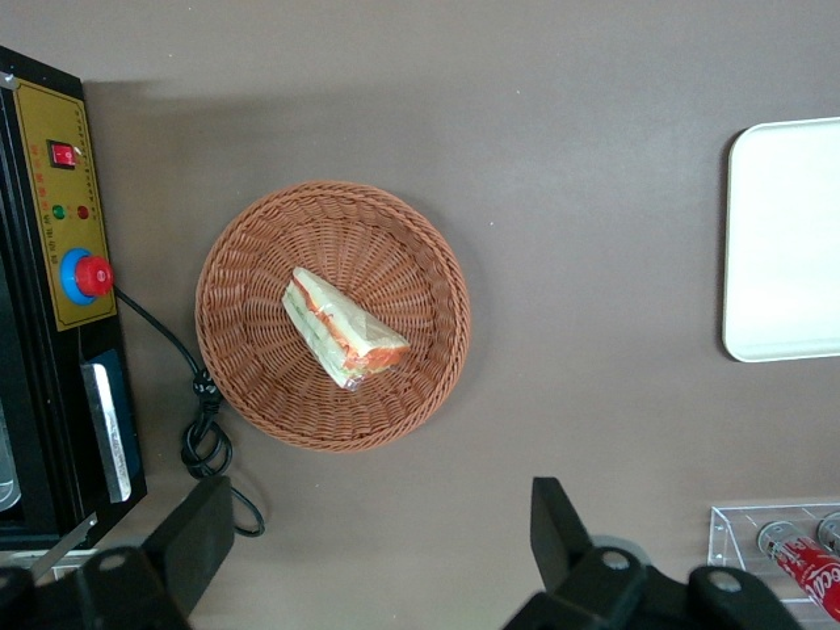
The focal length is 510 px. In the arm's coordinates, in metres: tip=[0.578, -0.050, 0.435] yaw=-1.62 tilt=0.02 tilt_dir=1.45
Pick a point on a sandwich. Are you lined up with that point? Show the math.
Sandwich: pixel (344, 330)
Going straight down, the gripper lands at: (418, 307)
Error right in the image ≈ -0.068 m
Error up in the image ≈ -0.007 m
Image right, in the arm's axes = (cos(yaw), sin(yaw)) = (cos(-1.62), sin(-1.62)) = (-0.049, -0.999)
Image up, in the arm's axes = (-sin(yaw), cos(yaw)) = (0.999, -0.049)
Move = error right · image right + error up · image up = -0.068 · (-0.049, -0.999) + (-0.007) · (0.999, -0.049) = (-0.004, 0.068) m
New position = tip + move = (0.578, -0.050) + (-0.004, 0.068) = (0.574, 0.018) m
Distance to move = √((-0.004)² + 0.068²) = 0.068 m
Lined up (within 0.02 m)? 0.068 ≥ 0.02, so no
